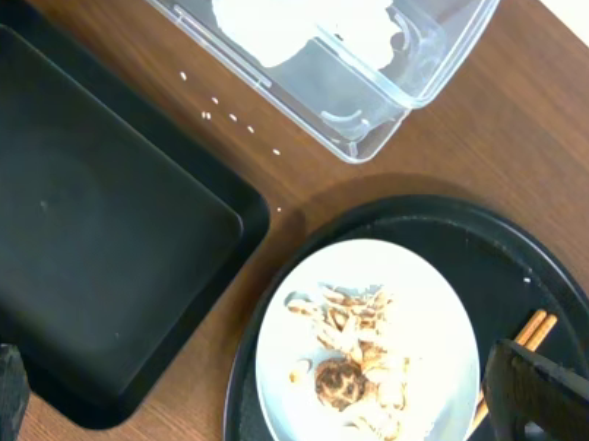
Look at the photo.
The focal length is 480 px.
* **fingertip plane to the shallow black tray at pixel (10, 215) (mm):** 217
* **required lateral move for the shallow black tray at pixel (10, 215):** left
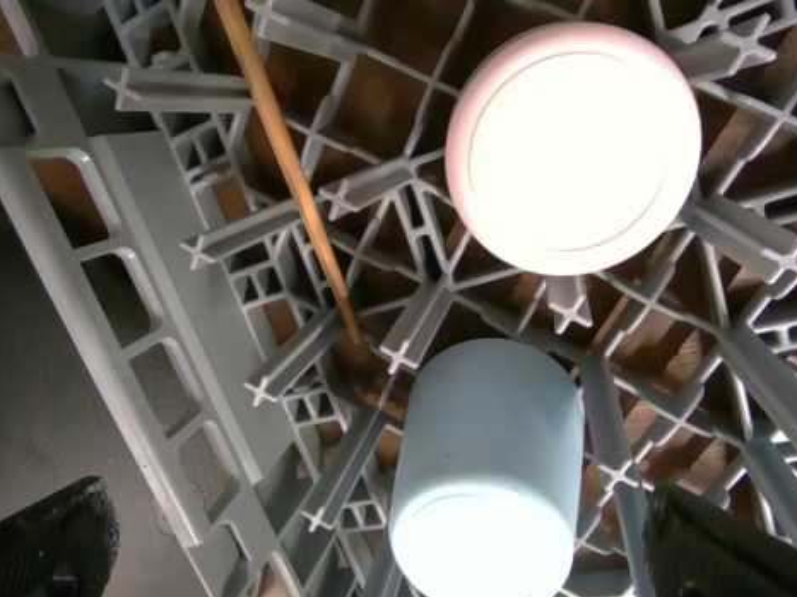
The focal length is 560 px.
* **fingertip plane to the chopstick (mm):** 162
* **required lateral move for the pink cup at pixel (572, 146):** right
